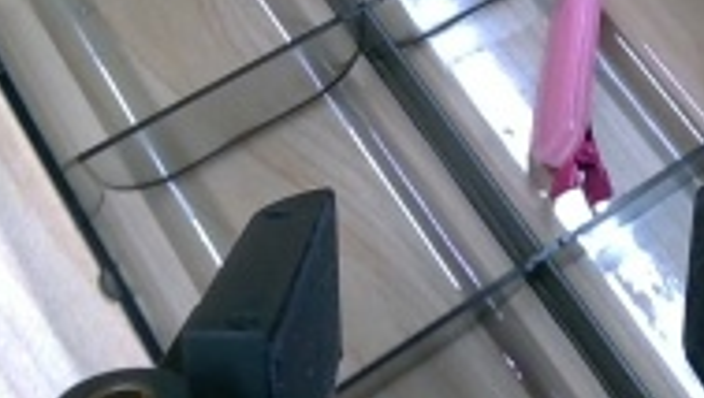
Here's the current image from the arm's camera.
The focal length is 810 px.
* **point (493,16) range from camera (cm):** 18
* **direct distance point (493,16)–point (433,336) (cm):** 7
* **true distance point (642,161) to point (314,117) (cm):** 7
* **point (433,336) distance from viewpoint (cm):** 16
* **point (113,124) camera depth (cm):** 18
